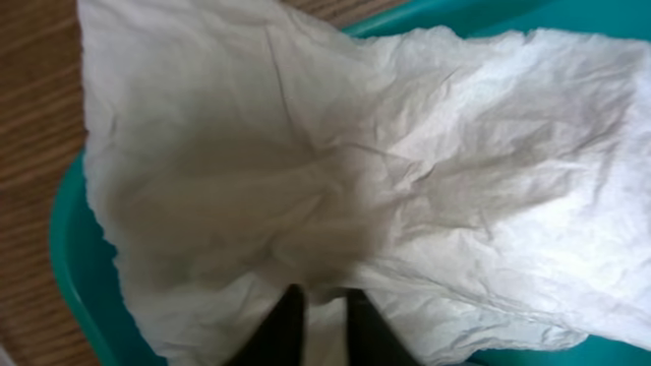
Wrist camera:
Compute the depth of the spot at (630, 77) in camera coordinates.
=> 7.8 cm
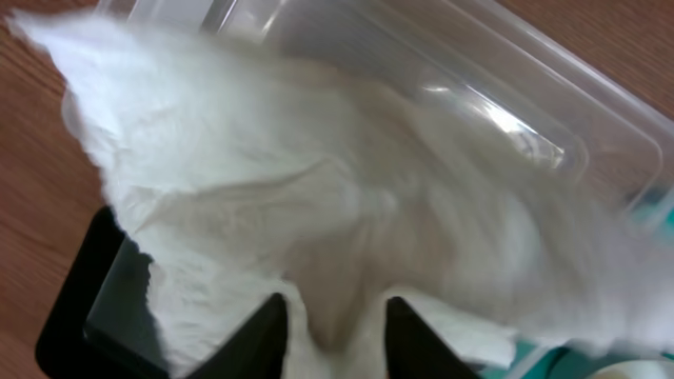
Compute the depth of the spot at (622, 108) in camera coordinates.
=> 26.5 cm
